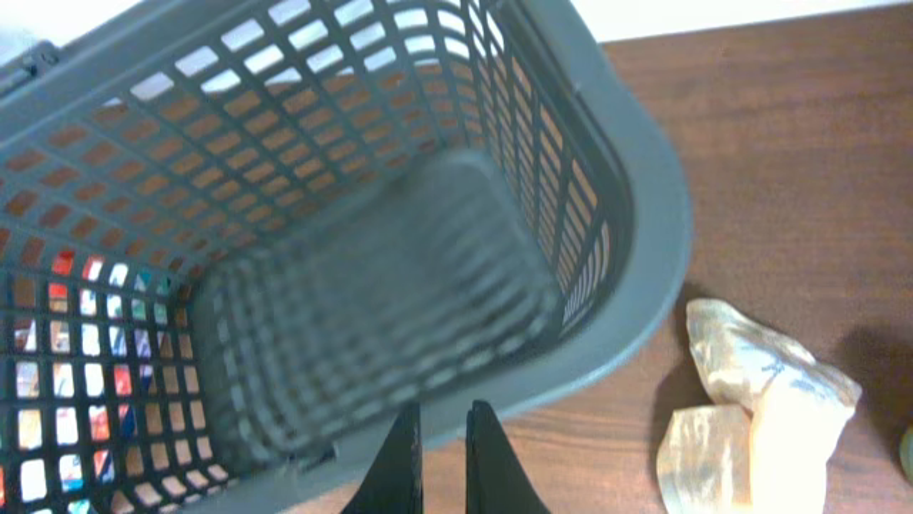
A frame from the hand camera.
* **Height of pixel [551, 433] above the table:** 0.0 centimeters
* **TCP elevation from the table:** 34.5 centimeters
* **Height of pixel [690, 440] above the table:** 3.4 centimeters
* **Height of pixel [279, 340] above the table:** 2.9 centimeters
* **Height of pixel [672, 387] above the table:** 0.0 centimeters
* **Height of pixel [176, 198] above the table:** 13.9 centimeters
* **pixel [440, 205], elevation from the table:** 2.7 centimeters
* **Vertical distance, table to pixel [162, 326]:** 7.8 centimeters
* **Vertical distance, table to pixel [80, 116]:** 25.1 centimeters
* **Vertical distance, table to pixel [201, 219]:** 10.2 centimeters
